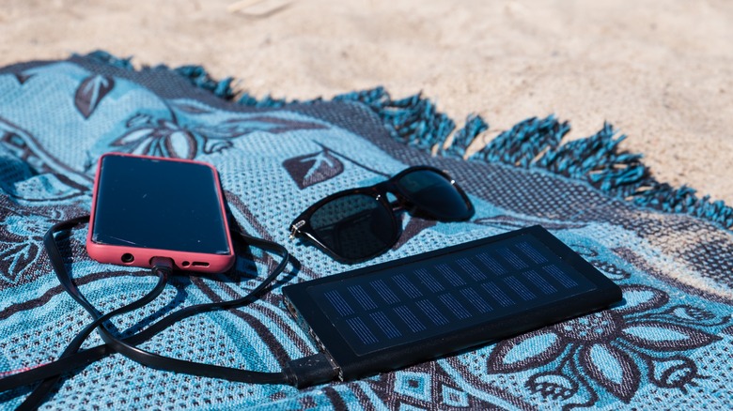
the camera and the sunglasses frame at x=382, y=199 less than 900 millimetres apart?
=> Yes
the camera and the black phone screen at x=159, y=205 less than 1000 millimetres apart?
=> Yes
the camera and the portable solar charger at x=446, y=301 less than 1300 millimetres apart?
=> Yes
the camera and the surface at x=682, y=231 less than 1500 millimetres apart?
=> Yes
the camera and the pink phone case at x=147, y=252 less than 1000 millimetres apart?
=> Yes
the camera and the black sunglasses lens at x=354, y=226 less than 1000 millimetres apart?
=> Yes
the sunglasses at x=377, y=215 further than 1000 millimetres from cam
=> No
